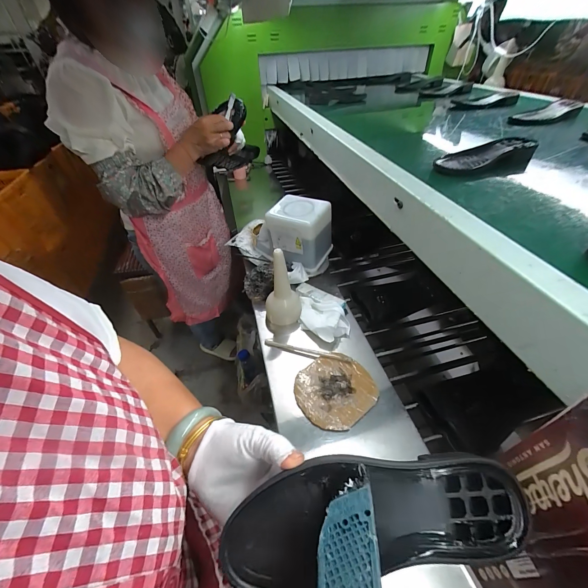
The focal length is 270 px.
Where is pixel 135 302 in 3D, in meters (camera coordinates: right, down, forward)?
(-0.786, 0.041, 1.363)

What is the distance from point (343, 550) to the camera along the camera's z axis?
0.169 meters

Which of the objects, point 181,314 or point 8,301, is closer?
point 8,301

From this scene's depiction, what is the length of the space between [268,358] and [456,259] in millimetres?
596

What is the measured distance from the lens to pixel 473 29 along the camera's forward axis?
1.468m

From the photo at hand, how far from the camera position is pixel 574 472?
0.747ft

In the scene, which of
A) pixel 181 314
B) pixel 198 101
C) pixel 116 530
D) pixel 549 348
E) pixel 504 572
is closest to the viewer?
pixel 116 530

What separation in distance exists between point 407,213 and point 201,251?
0.714 meters

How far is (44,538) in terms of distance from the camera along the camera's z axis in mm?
155

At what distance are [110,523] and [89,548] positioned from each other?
0.044 ft

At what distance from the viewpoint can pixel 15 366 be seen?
0.166 m

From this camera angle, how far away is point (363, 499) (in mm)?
191

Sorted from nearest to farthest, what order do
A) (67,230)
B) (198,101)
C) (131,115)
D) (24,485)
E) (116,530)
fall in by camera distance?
(24,485) → (116,530) → (131,115) → (198,101) → (67,230)

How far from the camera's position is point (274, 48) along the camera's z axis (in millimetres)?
1382

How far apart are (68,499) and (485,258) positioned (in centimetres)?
41.7

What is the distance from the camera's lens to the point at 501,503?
7.83 inches

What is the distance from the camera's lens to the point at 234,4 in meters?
0.986

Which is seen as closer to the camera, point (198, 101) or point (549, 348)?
point (549, 348)

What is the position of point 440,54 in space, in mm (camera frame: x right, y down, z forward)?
(949, -1551, 1782)

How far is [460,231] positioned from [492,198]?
0.149 metres

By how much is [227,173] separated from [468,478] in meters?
1.431

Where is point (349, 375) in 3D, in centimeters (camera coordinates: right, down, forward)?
(11.3, 16.7, 56.3)

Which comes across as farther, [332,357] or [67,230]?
[67,230]
